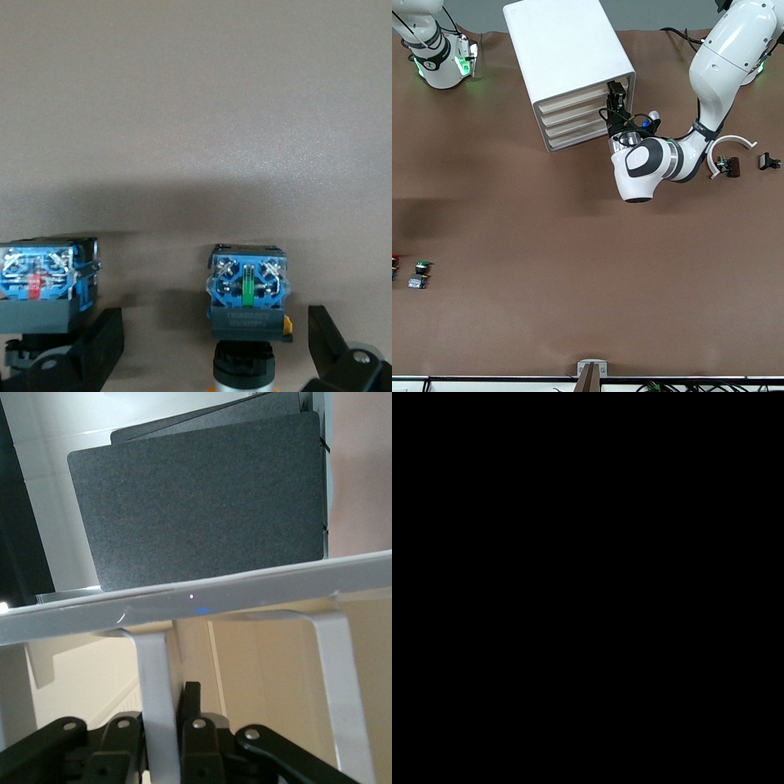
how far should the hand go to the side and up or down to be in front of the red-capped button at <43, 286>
7.5 centimeters to the left / 2.3 centimeters up.

